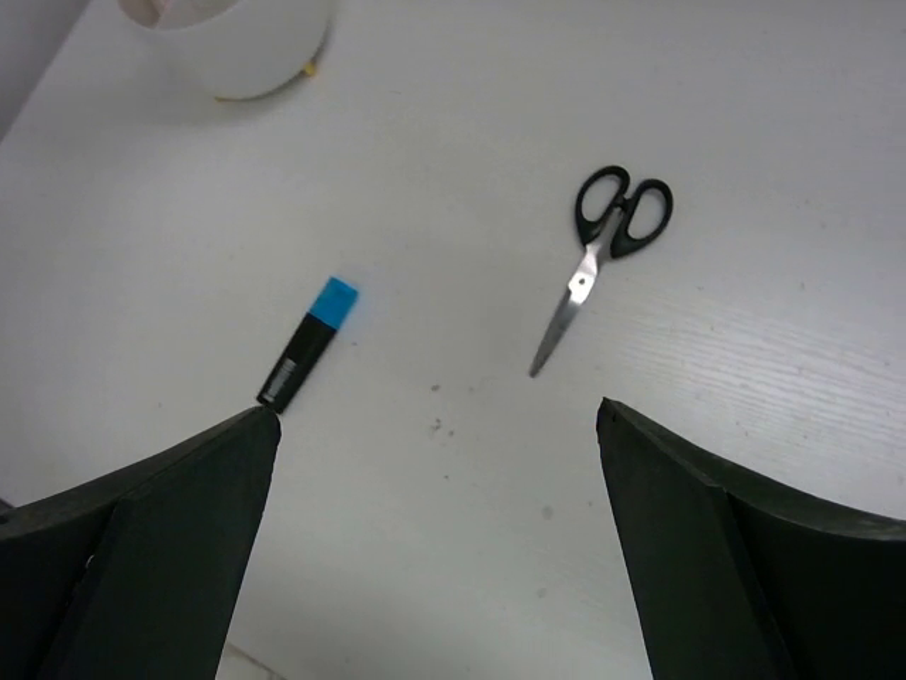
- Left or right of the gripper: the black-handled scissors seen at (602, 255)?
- right
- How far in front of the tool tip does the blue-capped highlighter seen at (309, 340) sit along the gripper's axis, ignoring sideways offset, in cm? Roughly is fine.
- 18 cm
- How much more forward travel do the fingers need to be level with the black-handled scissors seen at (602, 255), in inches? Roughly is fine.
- 8 in
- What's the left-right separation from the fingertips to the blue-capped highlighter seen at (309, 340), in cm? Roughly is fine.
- 10 cm left
